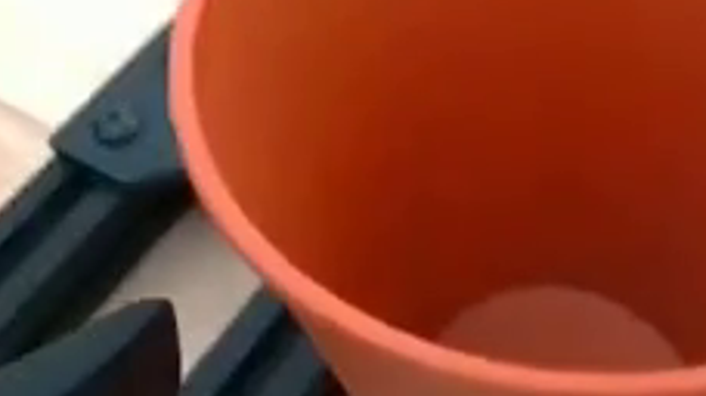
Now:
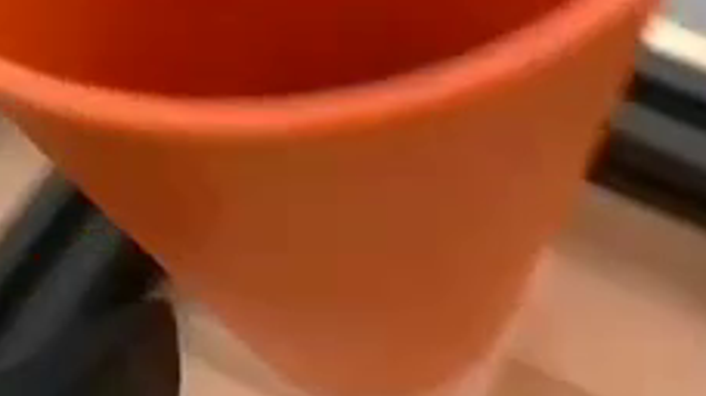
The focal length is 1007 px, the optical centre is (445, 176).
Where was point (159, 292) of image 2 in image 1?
out of view
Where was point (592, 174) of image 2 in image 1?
out of view
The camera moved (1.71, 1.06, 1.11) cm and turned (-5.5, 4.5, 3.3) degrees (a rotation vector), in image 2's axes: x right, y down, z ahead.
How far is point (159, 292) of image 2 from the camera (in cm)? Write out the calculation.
In image 1: out of view, so can't triangulate
Estimated depth ≈ 17.7 cm
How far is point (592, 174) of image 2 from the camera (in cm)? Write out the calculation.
In image 1: out of view, so can't triangulate
Estimated depth ≈ 18.4 cm
